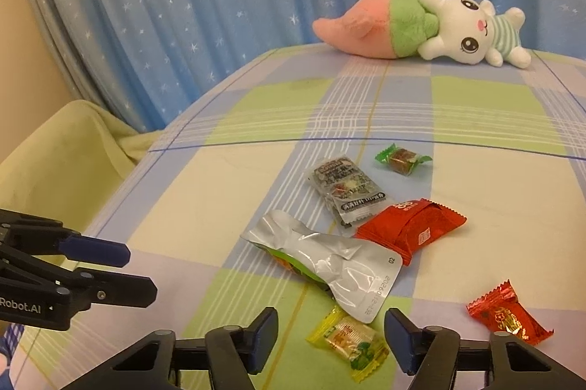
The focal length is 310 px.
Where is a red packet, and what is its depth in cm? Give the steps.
Location: (403, 227)
Edges: (393, 204), (424, 245)
Apparent size = √((424 − 393)² + (245 − 204)²) = 51 px
Actual size ≈ 3.5 cm
Depth = focal length × actual size / apparent size = 310 × 3.5 / 51 = 21.3 cm
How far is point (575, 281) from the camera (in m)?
0.17
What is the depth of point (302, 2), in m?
0.59
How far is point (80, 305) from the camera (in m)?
0.12
